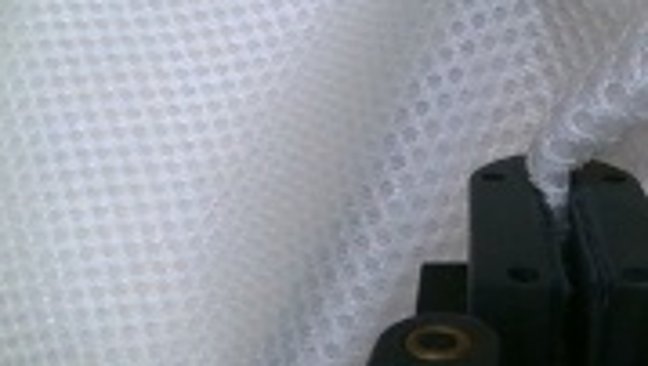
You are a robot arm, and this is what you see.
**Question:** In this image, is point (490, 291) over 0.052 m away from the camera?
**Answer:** yes

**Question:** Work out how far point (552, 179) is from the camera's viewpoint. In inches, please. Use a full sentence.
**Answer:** Measured from the camera, point (552, 179) is 4.2 in away.

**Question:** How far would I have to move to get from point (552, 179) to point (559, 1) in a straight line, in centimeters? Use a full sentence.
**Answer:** Measured in 3D, the distance from point (552, 179) to point (559, 1) is 5.5 cm.

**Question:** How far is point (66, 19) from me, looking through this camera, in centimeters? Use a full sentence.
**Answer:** From where the picture was taken, point (66, 19) is about 20.3 cm away.

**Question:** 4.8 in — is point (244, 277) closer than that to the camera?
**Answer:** no

